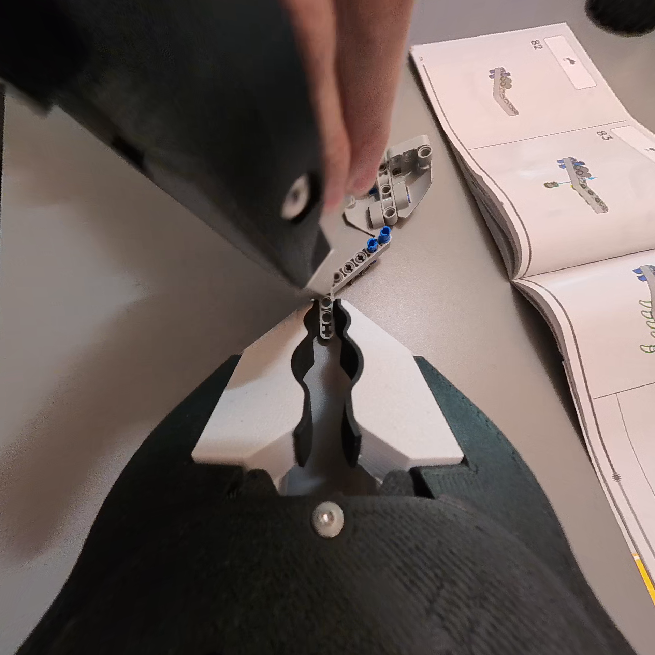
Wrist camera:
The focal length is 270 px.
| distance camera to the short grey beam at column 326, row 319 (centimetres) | 14.9 |
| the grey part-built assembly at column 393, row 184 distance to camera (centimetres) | 16.3 |
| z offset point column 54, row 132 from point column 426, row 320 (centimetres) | 3.7 |
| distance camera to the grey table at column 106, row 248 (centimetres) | 16.6 |
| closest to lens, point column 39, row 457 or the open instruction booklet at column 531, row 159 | point column 39, row 457 |
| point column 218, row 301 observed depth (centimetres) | 15.7 |
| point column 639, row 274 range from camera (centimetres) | 14.1 |
